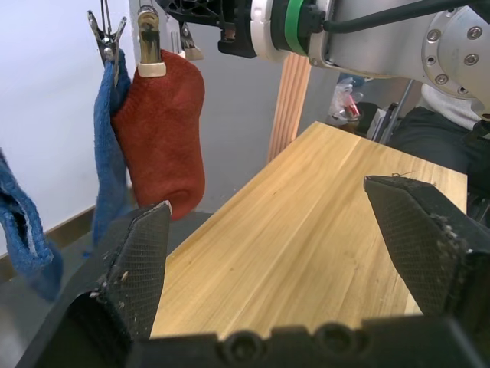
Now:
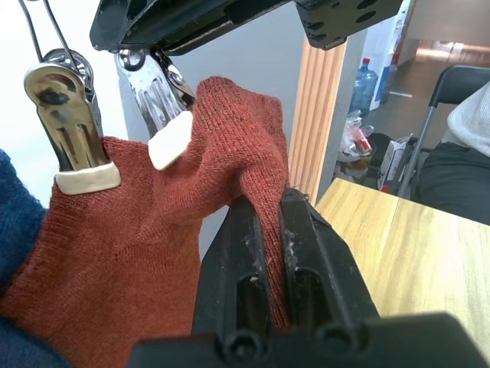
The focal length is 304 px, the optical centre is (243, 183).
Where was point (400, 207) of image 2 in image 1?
[361, 143]
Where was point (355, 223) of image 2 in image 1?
[324, 150]
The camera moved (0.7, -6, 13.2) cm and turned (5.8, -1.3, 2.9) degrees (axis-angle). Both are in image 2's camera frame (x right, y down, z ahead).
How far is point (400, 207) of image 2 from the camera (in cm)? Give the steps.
Same point in image 1: (361, 143)
Lens distortion: small
With the camera's turn undone = (361, 143) rotated by (-5.8, 1.3, -2.9) degrees = (366, 168)
Parallax in y = 168 - 207 = -39 px
Pixels from centre = 168 - 183 = -15 px
Depth = (focal length · move down - pixels from centre · move ahead) / parallax = (304 · (-6) - (-15) · 13.2) / (-39) = (-1824 - (-198)) / (-39) = -1626 / (-39) = 41.7 cm
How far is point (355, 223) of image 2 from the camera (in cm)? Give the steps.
Same point in image 1: (324, 150)
Lens distortion: small
With the camera's turn undone = (324, 150) rotated by (-5.8, 1.3, -2.9) degrees = (330, 177)
Parallax in y = 177 - 223 = -46 px
Pixels from centre = 177 - 183 = -6 px
Depth = (focal length · move down - pixels from centre · move ahead) / parallax = (304 · (-6) - (-6) · 13.2) / (-46) = (-1824 - (-79.2)) / (-46) = -1744.8 / (-46) = 37.9 cm
